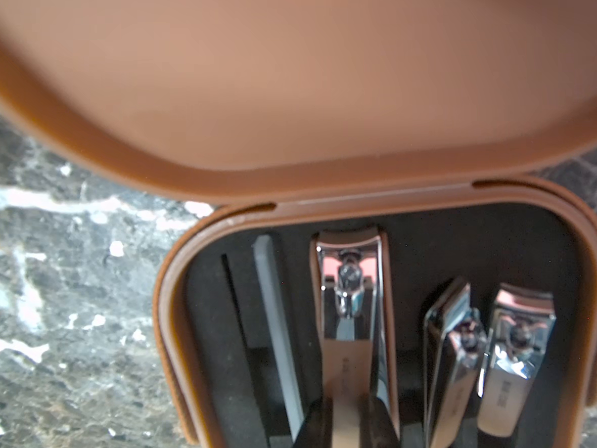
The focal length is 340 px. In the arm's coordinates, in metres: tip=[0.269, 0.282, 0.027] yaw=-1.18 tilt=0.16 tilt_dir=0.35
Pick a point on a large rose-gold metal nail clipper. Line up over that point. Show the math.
Large rose-gold metal nail clipper: pixel (354, 331)
Where the gripper would land: (345, 416)
Offset right in the image: about 0.002 m
Offset up in the image: about 0.028 m
Image right, in the arm's axes = (cos(yaw), sin(yaw)) = (cos(-1.18), sin(-1.18)) = (0.381, -0.925)
Image up, in the arm's axes = (-sin(yaw), cos(yaw)) = (0.925, 0.381)
Move = offset right * image right + offset up * image up = 0.002 * (0.381, -0.925) + 0.028 * (0.925, 0.381) = (0.027, 0.009) m
New position = tip + move = (0.269, 0.282) + (0.027, 0.009) = (0.296, 0.291) m
Distance to move = sqrt(0.027^2 + 0.009^2) = 0.028 m
Lined up before the move (within 0.02 m)? 0.028 >= 0.02, so no
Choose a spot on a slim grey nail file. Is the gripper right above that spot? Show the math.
Slim grey nail file: pixel (277, 331)
Where the gripper would land: (345, 416)
Offset right in the image: about -0.017 m
Offset up in the image: about 0.027 m
Image right, in the arm's axes = (cos(yaw), sin(yaw)) = (cos(-1.18), sin(-1.18)) = (0.381, -0.925)
Image up, in the arm's axes = (-sin(yaw), cos(yaw)) = (0.925, 0.381)
Move = offset right * image right + offset up * image up = -0.017 * (0.381, -0.925) + 0.027 * (0.925, 0.381) = (0.018, 0.026) m
New position = tip + move = (0.269, 0.282) + (0.018, 0.026) = (0.287, 0.308) m
Distance to move = sqrt(0.018^2 + 0.026^2) = 0.032 m
Lined up (within 0.02 m)? 0.032 >= 0.02, so no
